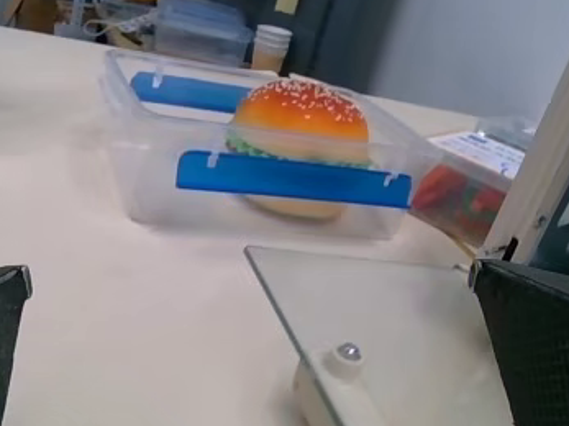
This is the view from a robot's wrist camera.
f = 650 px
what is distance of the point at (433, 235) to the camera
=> 18.7 inches
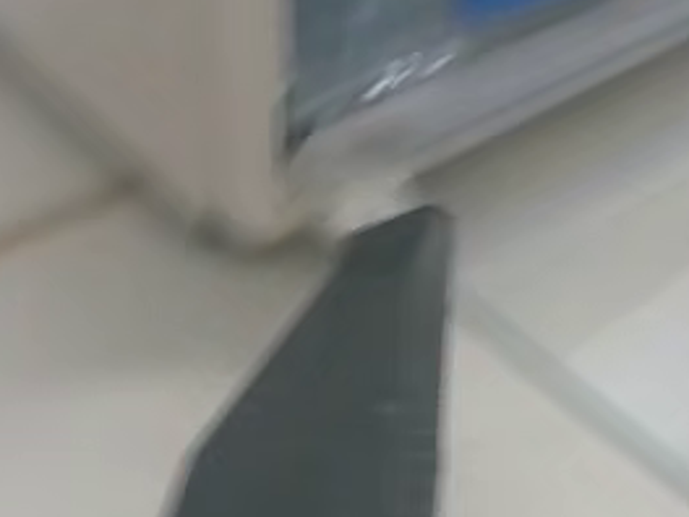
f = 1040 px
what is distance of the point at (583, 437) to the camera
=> 8.4 inches
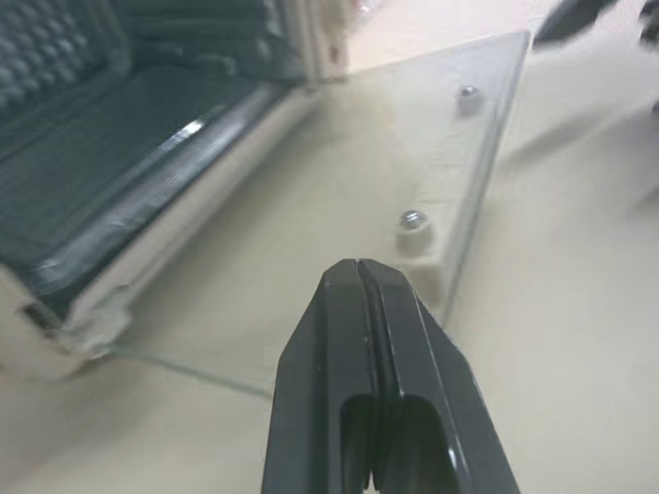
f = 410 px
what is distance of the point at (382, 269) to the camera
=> 3.3 inches
